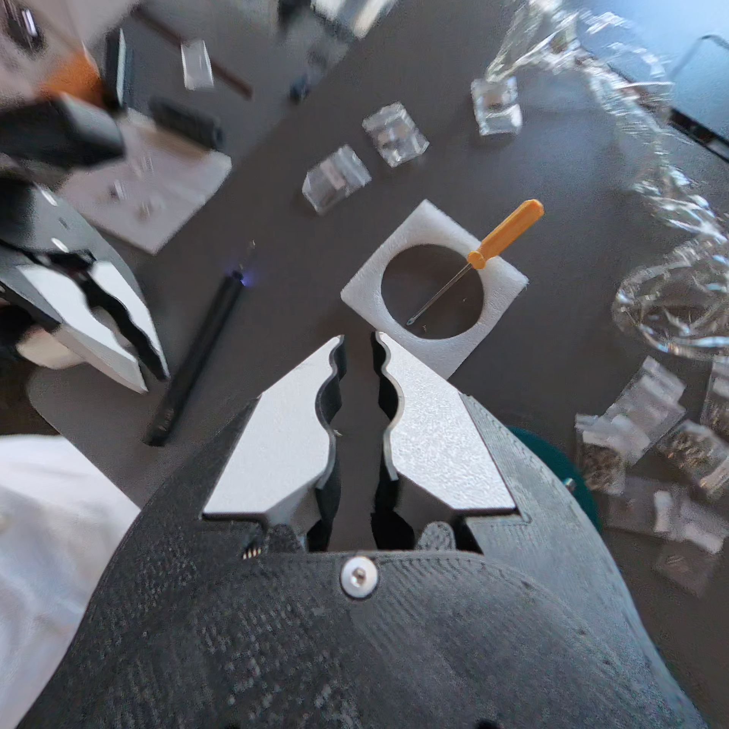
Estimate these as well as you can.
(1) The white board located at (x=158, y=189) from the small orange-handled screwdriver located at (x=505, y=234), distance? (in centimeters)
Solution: roughly 80.7 cm
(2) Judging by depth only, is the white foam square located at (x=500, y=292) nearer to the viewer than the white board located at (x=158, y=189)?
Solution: yes
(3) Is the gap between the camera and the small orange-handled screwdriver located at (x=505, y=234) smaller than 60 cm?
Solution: yes
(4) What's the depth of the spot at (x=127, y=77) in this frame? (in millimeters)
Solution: roughly 738 mm
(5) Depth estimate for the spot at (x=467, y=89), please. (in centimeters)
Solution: roughly 30.5 cm
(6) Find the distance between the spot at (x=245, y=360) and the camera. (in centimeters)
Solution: roughly 26.9 cm
